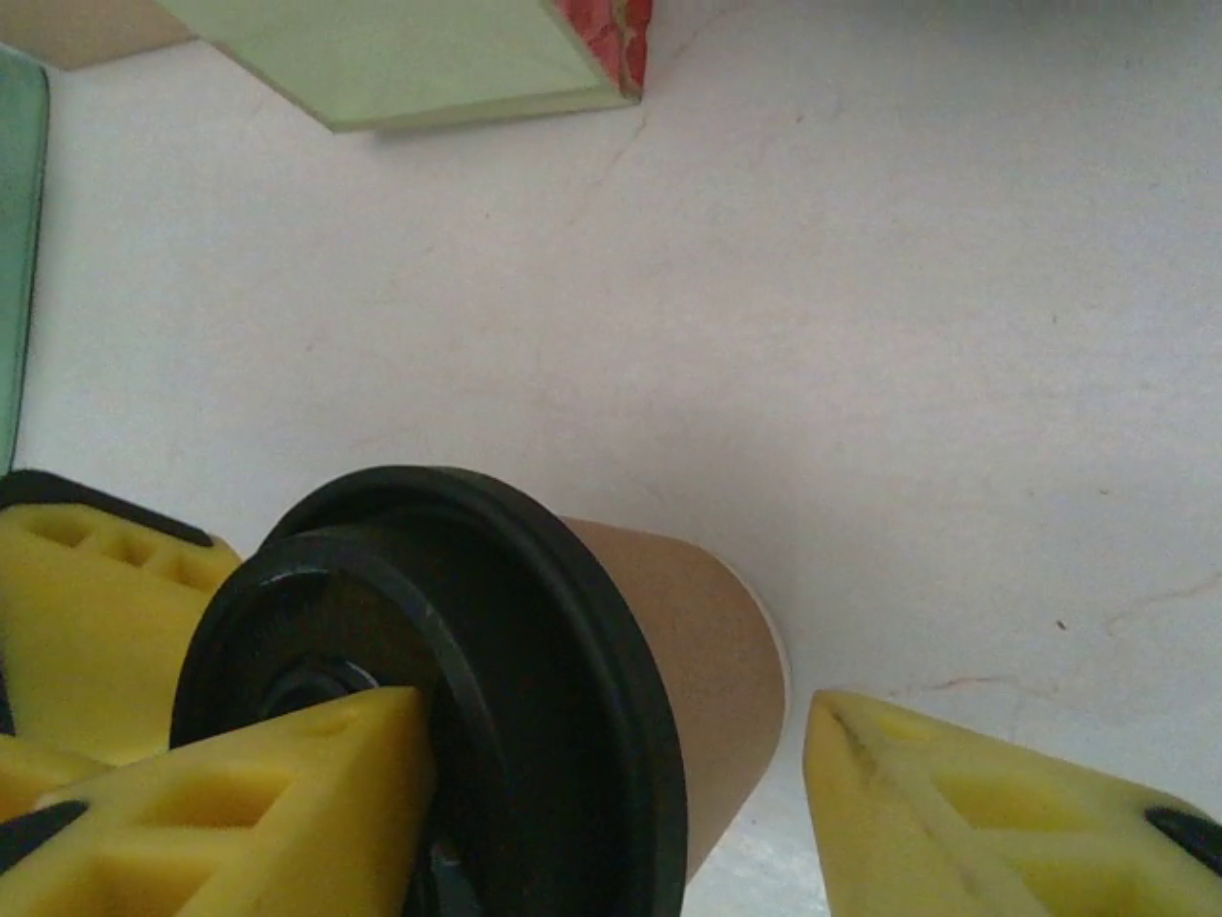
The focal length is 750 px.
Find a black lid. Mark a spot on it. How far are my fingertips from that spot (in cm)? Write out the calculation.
Where the fingertips would meet: pixel (617, 727), depth ≈ 9.4 cm
Black lid: pixel (430, 577), depth ≈ 9.1 cm
Ahead = object depth − fingertip depth = 9.1 − 9.4 = -0.3 cm
Right of the fingertips ≈ -2.3 cm
Down from the fingertips ≈ -1.9 cm
Distance = √(ahead² + right² + down²) = √((-0.3)² + (-2.3)² + (-1.9)²) = 3.0 cm
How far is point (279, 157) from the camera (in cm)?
28.5
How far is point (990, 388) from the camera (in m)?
0.152
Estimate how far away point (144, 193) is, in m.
0.339
